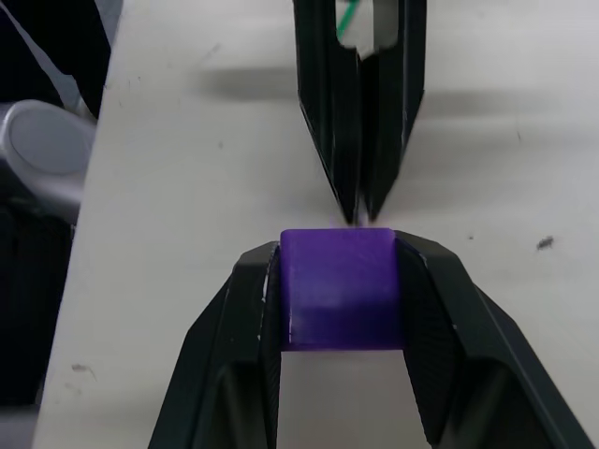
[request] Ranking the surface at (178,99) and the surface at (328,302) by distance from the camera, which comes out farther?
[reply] the surface at (178,99)
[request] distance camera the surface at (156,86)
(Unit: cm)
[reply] roughly 15.9 centimetres
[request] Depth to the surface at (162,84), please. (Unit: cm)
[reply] roughly 15.9 centimetres
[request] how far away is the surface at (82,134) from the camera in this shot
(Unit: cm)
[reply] roughly 31.5 centimetres
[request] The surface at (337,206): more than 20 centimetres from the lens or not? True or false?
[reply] false
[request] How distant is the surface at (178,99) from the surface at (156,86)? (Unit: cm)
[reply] roughly 1.4 centimetres
